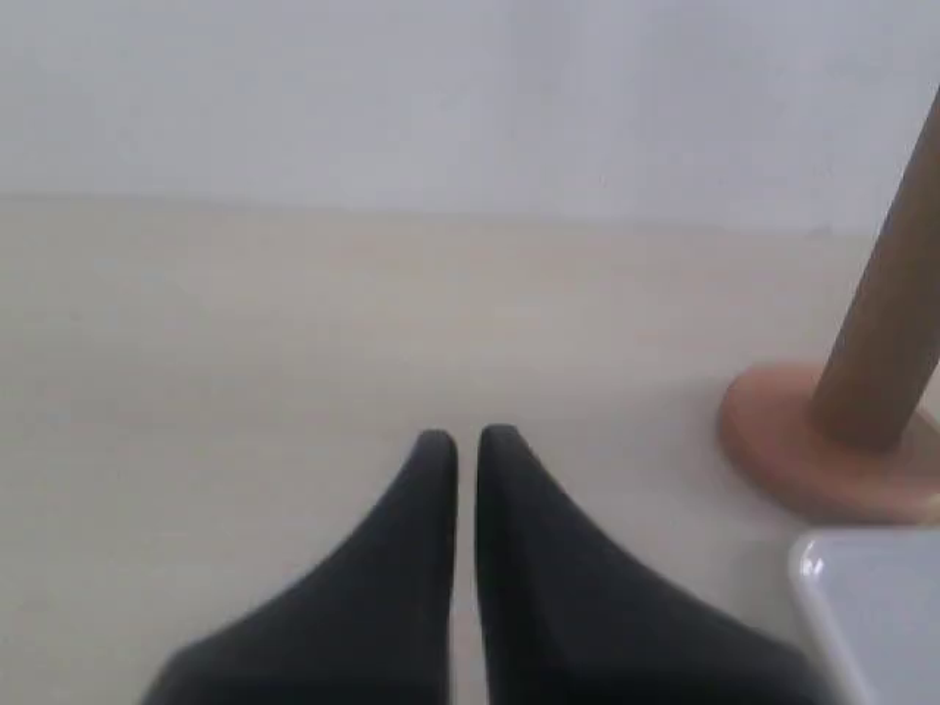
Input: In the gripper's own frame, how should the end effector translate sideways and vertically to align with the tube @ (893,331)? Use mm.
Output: It's 216 millimetres to the right and 65 millimetres down in the gripper's frame.
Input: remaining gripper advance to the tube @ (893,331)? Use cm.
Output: About 24.7 centimetres, forward only.
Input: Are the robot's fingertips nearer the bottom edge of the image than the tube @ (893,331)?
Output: Yes.
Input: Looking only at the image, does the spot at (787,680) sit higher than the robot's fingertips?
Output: No.
